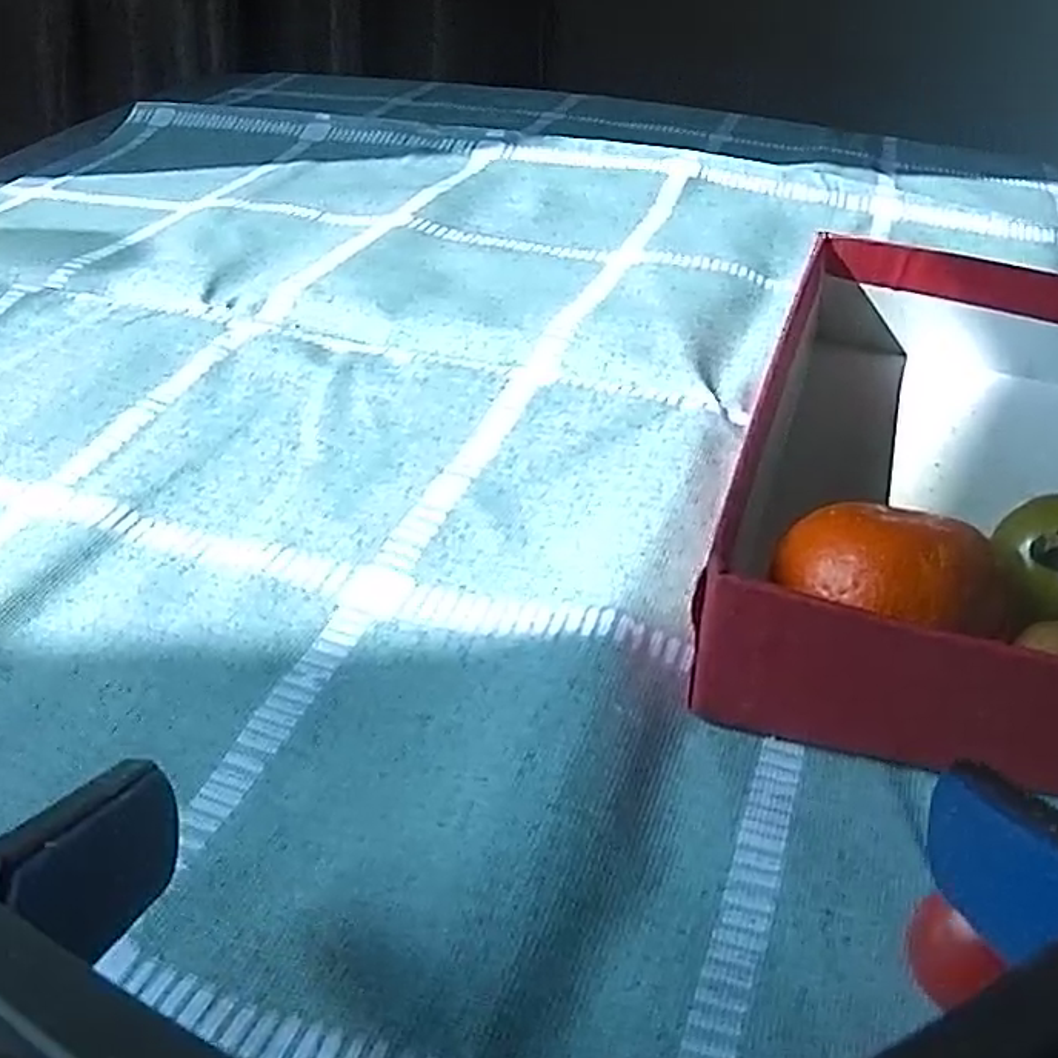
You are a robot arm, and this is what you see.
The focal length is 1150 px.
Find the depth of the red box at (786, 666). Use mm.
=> The red box at (786, 666) sits about 196 mm away.
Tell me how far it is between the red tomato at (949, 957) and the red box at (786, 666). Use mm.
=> Just about 62 mm.
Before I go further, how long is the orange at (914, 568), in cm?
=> It's about 4.0 cm long.
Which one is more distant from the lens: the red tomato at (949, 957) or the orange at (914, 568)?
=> The orange is deeper.
